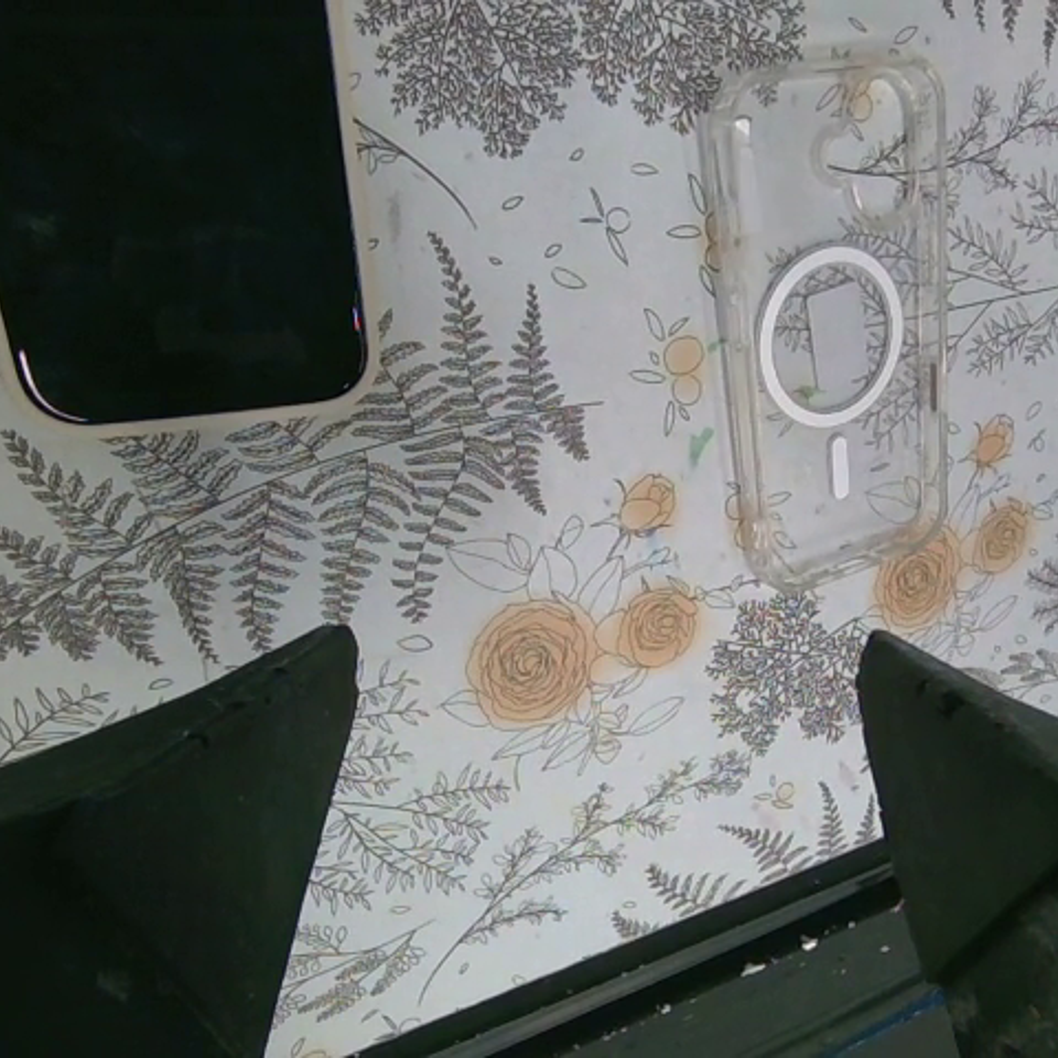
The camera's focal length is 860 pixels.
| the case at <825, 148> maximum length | 6.2 in. |
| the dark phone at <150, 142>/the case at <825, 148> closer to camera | The dark phone. |
